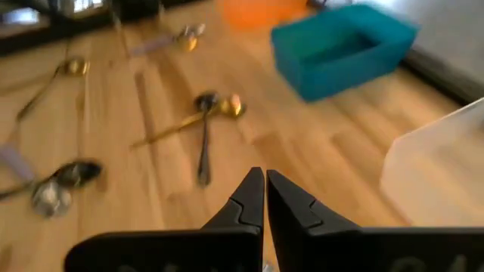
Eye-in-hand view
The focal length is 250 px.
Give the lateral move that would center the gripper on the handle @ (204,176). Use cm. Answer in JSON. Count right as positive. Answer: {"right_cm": -6}
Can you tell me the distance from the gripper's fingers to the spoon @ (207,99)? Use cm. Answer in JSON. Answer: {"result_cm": 29}
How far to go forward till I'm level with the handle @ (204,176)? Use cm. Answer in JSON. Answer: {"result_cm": 17}
